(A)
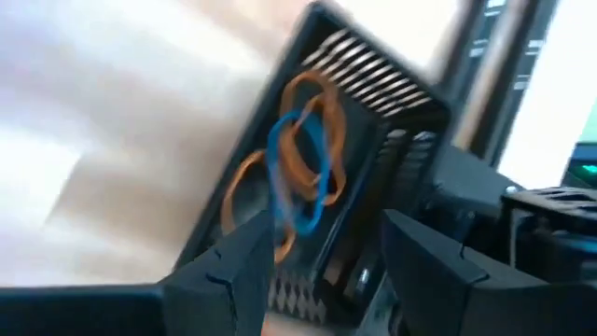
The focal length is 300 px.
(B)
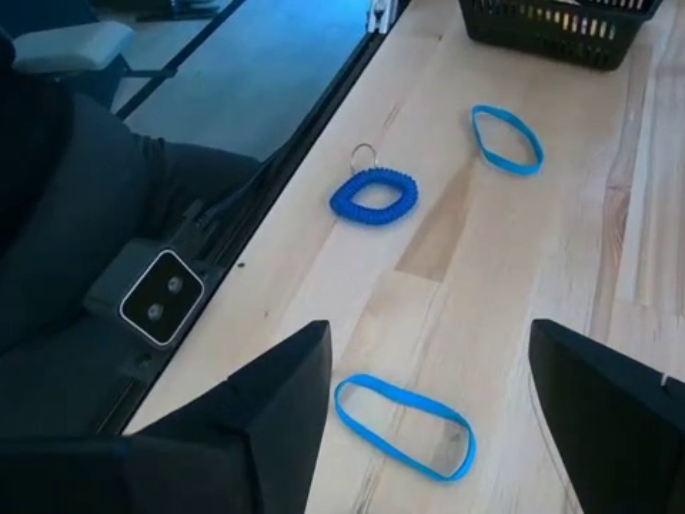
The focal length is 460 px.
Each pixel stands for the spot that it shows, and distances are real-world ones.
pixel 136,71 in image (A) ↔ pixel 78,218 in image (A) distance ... 3.6 inches.
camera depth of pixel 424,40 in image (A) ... 9.7 inches.
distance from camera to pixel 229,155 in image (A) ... 7.8 inches.
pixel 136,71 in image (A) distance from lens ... 6.9 inches.
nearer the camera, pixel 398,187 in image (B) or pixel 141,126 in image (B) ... Pixel 398,187 in image (B).
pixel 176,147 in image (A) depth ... 7.3 inches.
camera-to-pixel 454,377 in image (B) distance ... 9.3 inches.
